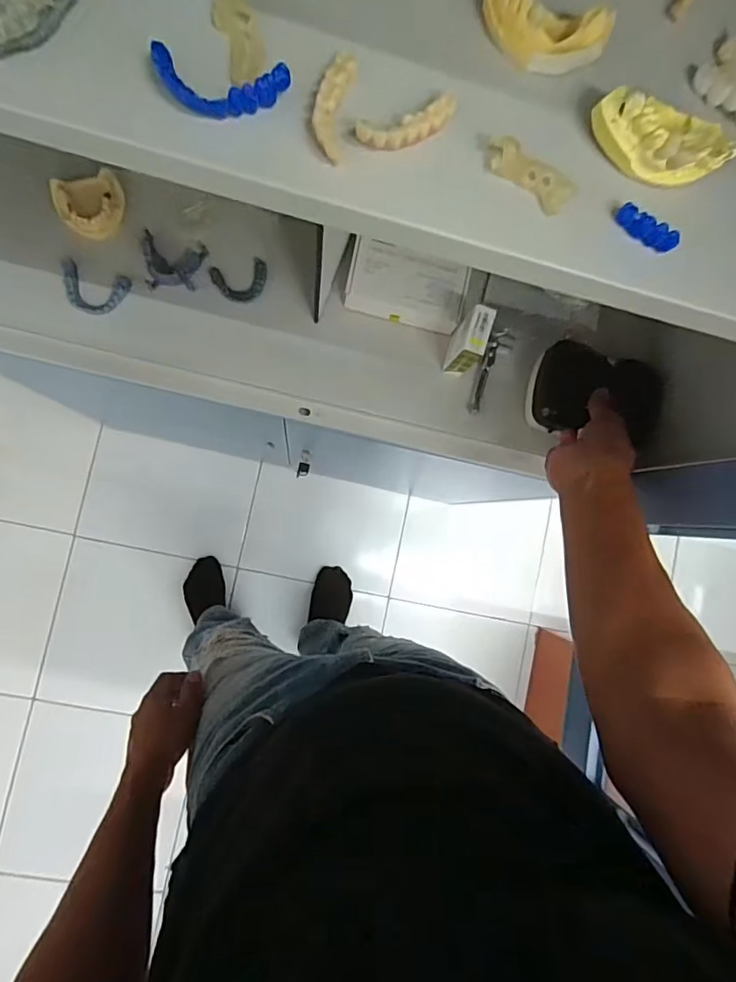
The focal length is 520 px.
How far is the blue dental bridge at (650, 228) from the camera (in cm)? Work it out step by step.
Opposite edges: (613, 210), (676, 247)
Actual size across the view ≈ 3.5 cm
Size in pixels = √((676 − 613)² + (247 − 210)²) = 73 px
Depth = focal length × actual size / size in pixels = 520 × 3.5 / 73 = 24.9 cm
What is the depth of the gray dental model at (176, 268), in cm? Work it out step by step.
Opposite edges: (142, 254), (208, 254)
Actual size across the view ≈ 7.6 cm
Size in pixels = 208 − 142 = 66 px
Depth = focal length × actual size / size in pixels = 520 × 7.6 / 66 = 59.9 cm
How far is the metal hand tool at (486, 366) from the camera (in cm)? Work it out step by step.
Opposite edges: (509, 331), (468, 408)
Actual size across the view ≈ 11.0 cm
Size in pixels = √((509 − 468)² + (408 − 331)²) = 87 px
Depth = focal length × actual size / size in pixels = 520 × 11.0 / 87 = 65.7 cm
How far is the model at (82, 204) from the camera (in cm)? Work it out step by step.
Opposite edges: (52, 203), (125, 203)
Actual size across the view ≈ 8.2 cm
Size in pixels = 125 − 52 = 73 px
Depth = focal length × actual size / size in pixels = 520 × 8.2 / 73 = 58.4 cm
